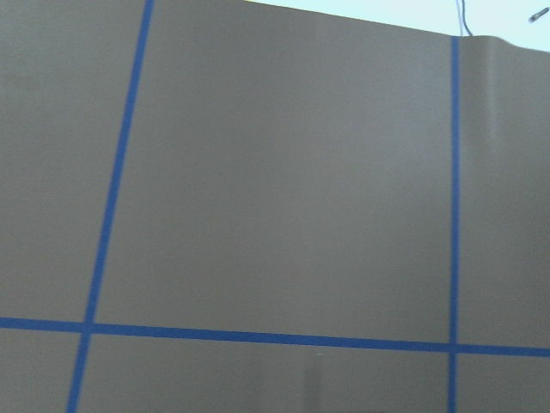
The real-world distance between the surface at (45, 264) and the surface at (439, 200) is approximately four hundred forty-six millimetres.
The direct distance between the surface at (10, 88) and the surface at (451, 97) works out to five hundred twenty-one millimetres.
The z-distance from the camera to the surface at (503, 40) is five hundred forty-five millimetres.
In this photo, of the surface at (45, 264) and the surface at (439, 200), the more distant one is the surface at (439, 200).
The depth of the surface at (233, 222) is four hundred forty-two millimetres.
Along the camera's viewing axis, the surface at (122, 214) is four hundred twenty-four millimetres out.
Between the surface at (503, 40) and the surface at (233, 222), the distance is four hundred forty-six millimetres.
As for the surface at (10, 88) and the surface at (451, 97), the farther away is the surface at (451, 97).
